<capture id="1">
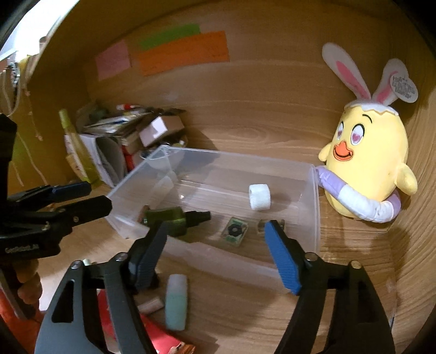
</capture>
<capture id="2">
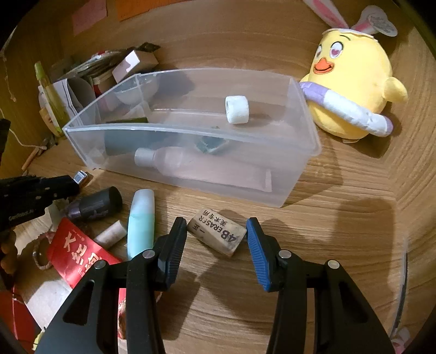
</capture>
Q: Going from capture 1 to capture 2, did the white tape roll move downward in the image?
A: no
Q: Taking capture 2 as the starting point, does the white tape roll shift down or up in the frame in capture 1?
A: down
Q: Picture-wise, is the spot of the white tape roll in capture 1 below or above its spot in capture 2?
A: below
